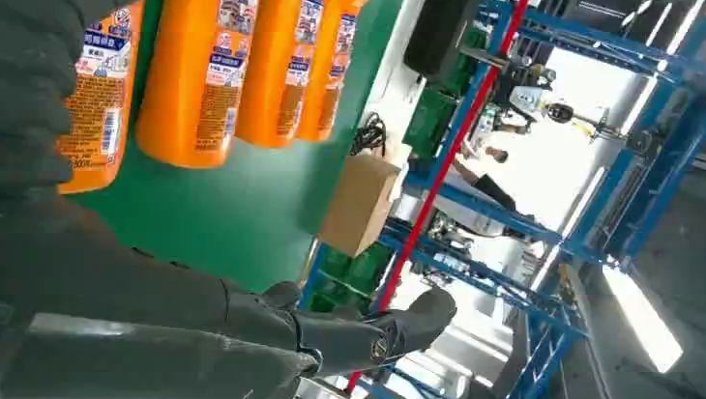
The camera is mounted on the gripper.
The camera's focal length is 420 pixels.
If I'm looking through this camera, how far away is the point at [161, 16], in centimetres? It's 35.1 cm away.
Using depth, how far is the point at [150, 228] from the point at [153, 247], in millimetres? That's roughly 31 mm.
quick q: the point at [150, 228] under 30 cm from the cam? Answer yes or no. No.
